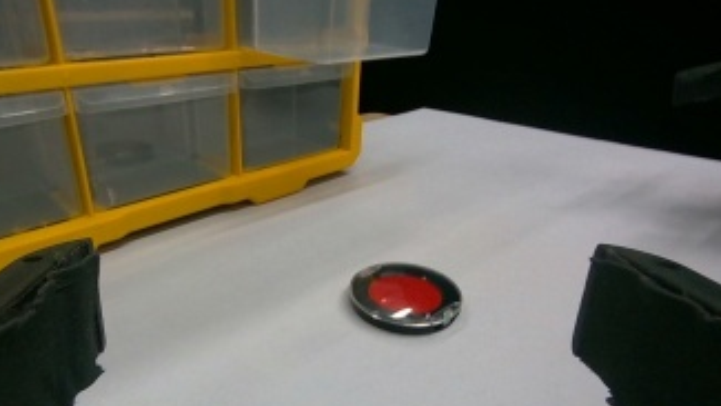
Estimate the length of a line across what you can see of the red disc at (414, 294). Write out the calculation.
Actual size ≈ 4.0 cm
Edges: (369, 290), (441, 297)
Apparent size = sqrt((441 - 369)^2 + (297 - 290)^2) = 72 px
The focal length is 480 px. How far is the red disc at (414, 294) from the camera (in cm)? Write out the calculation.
Depth = focal length * actual size / apparent size = 480 * 4.0 / 72 = 26.7 cm
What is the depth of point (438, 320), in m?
0.249
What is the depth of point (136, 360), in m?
0.232
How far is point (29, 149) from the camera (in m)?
0.284
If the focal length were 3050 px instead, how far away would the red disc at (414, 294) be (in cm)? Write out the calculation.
Depth = focal length * actual size / apparent size = 3050 * 4.0 / 72 = 169.4 cm
